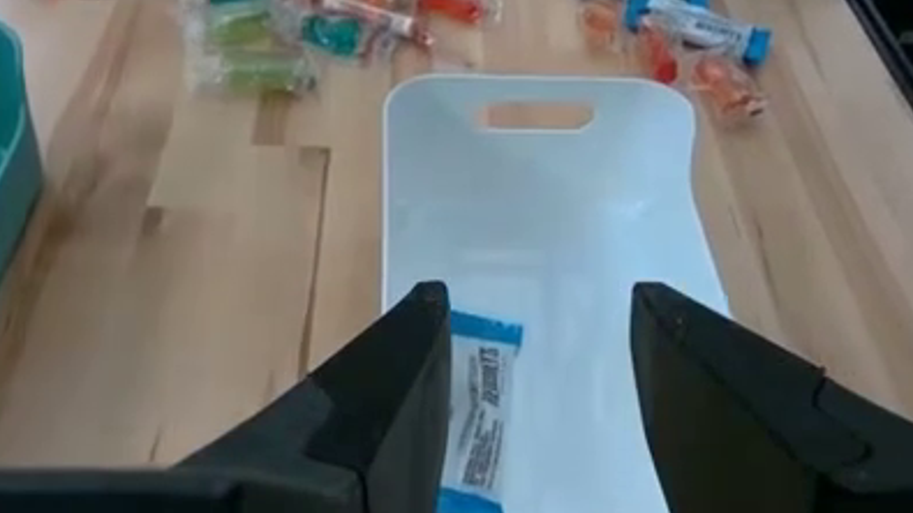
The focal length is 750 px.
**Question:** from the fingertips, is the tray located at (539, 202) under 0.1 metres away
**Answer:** no

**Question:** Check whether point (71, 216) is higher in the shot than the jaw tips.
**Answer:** yes

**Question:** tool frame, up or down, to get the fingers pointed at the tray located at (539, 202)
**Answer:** down

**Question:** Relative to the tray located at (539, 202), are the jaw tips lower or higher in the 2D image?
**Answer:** lower

